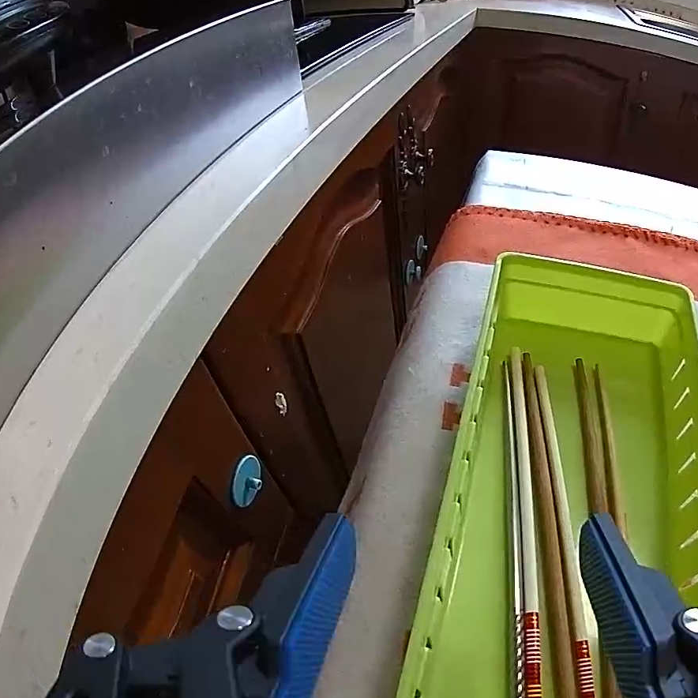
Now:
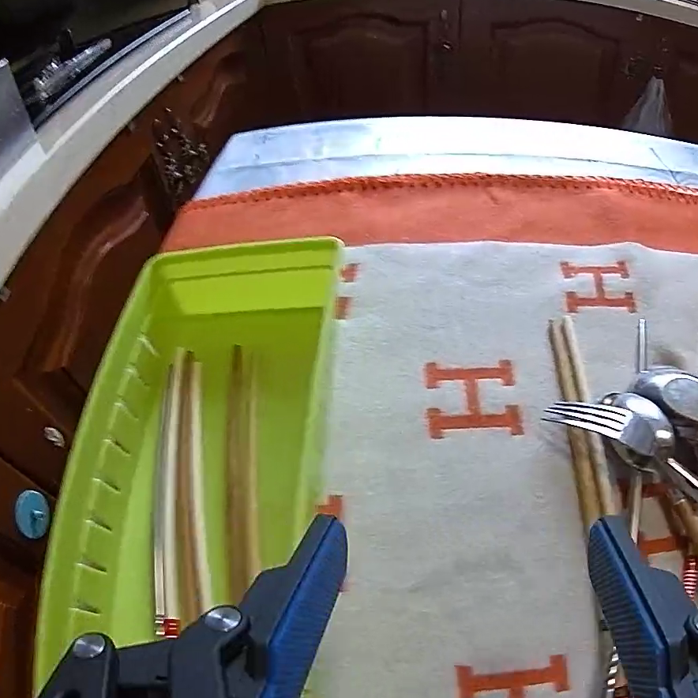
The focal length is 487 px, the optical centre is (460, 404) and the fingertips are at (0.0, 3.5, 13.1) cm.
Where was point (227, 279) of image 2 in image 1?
[573, 295]
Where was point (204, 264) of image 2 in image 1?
[548, 273]
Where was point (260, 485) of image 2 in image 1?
[620, 491]
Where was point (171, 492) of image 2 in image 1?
[528, 484]
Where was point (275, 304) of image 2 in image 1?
[607, 329]
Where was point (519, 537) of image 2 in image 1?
out of view
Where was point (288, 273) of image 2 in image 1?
[633, 305]
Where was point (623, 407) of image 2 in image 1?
out of view
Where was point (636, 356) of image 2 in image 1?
out of view
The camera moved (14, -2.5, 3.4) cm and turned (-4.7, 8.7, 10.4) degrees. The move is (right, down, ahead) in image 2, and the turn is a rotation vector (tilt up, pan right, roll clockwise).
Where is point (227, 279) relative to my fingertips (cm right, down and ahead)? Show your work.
In image 1: (573, 295)
Lens distortion: too large to triangulate
Depth: about 24.6 cm
Right of the camera: about -13.2 cm
Down from the camera: about -7.0 cm
Offset = (right, down, depth) - fingertips = (-13.2, -7.0, 24.6) - (0.0, 3.5, 13.1) = (-13.2, -10.5, 11.5) cm
Between the fingers? no
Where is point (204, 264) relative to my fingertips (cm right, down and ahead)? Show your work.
In image 1: (548, 273)
Lens distortion: too large to triangulate
Depth: about 23.6 cm
Right of the camera: about -14.3 cm
Down from the camera: about -7.8 cm
Offset = (right, down, depth) - fingertips = (-14.3, -7.8, 23.6) - (0.0, 3.5, 13.1) = (-14.3, -11.3, 10.5) cm
Between the fingers? no
